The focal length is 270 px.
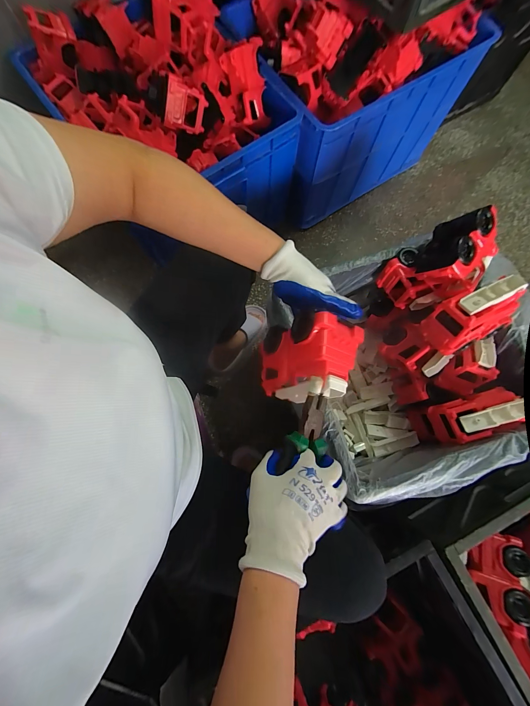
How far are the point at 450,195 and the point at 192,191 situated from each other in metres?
1.173

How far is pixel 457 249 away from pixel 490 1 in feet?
2.914

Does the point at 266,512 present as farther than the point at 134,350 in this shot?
Yes

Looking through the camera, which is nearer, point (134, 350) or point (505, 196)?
point (134, 350)

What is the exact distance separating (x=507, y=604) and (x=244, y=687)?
563 mm

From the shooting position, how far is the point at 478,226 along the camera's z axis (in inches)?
18.87

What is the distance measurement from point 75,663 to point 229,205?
392mm

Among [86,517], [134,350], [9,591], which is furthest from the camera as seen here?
[134,350]

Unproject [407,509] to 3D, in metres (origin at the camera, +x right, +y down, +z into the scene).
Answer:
(0.311, 0.345, 0.594)

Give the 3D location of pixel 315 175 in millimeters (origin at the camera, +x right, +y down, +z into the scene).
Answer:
(138, -497, 776)

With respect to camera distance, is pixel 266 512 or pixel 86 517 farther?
pixel 266 512

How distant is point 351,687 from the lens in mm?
570

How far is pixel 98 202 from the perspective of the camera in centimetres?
26.6

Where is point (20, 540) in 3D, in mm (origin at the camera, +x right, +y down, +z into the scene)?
(-132, 101, 137)

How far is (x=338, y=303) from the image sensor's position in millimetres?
362

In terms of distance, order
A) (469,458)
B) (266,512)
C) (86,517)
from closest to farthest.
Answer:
(86,517) → (266,512) → (469,458)

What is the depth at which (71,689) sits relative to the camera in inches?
5.03

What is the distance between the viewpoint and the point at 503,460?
473 millimetres

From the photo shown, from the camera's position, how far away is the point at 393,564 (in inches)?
16.62

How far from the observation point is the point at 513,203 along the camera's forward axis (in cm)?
104.5

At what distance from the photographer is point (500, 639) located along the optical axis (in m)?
0.406

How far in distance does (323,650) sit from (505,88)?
2.083 metres

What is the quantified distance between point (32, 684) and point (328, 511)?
23.6cm
